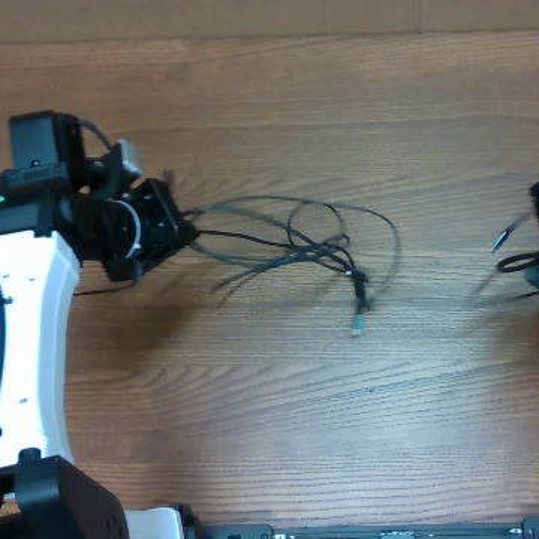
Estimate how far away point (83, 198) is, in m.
0.557
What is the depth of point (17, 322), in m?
0.458
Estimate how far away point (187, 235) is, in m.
0.747
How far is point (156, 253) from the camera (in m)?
0.696
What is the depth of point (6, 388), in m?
0.433
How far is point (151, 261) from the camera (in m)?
0.695
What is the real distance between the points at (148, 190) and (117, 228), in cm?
6.1
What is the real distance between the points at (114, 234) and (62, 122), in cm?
10.8
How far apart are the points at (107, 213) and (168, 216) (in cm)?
6.0
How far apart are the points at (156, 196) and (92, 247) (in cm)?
8.9
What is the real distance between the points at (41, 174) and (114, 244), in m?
0.092
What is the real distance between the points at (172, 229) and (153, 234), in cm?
2.5
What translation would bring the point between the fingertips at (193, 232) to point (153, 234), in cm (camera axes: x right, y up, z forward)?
-1.6, -0.7, -10.1
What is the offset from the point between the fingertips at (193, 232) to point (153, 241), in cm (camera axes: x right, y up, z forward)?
-1.6, -1.4, -10.1
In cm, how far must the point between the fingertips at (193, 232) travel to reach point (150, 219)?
10.3
